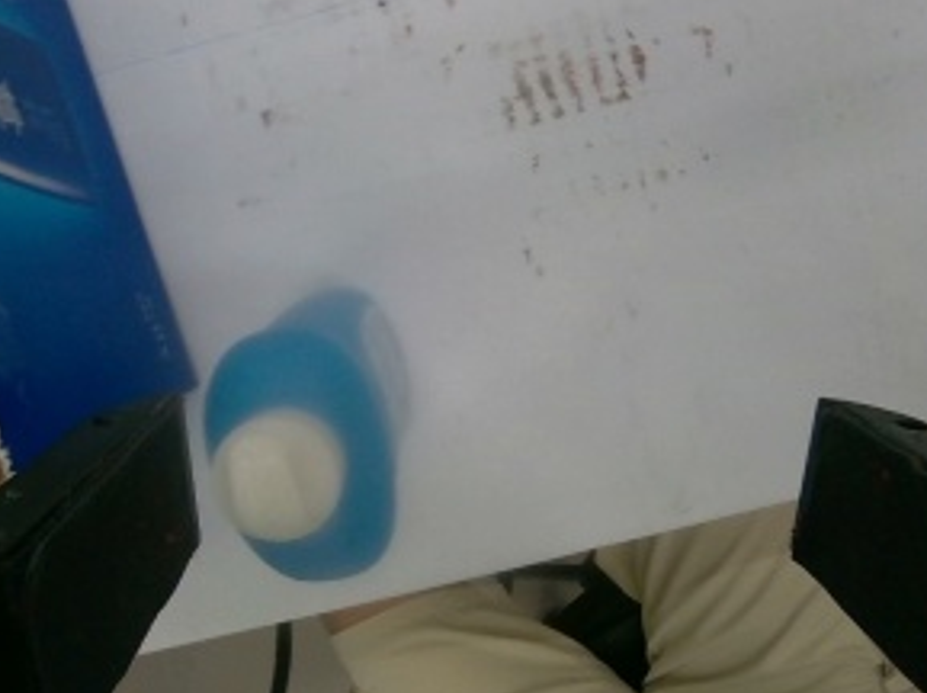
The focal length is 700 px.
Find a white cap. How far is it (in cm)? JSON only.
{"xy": [280, 466], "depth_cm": 16.7}
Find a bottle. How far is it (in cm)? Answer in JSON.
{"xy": [306, 380], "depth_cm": 19.2}
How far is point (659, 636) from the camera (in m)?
0.559
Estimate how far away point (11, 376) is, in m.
0.211
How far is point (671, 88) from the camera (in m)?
0.336
